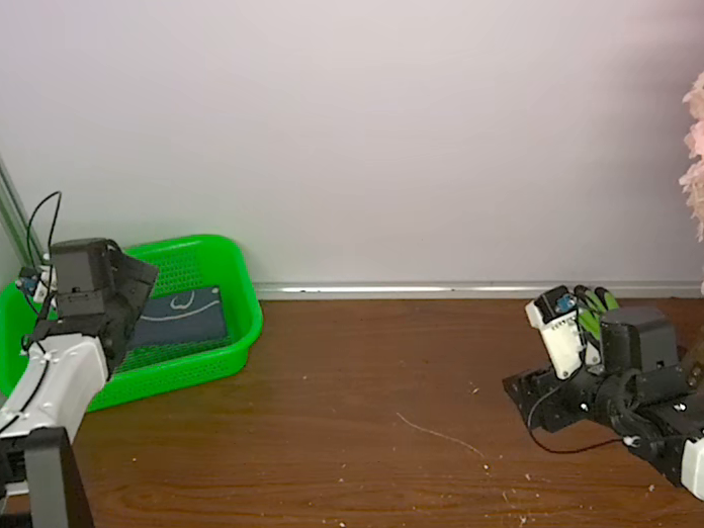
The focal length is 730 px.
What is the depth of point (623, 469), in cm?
101.7
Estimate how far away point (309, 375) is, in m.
1.118
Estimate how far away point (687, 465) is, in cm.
60.8
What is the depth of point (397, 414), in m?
1.077
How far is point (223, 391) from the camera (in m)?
1.104
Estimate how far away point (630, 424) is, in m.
0.646
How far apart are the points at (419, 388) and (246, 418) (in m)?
0.265
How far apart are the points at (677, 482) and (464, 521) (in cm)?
38.7
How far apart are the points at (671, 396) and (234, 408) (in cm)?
64.8
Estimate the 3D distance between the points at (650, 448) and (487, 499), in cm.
39.0
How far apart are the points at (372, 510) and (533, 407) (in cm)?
29.7
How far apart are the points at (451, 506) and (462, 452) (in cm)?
8.9
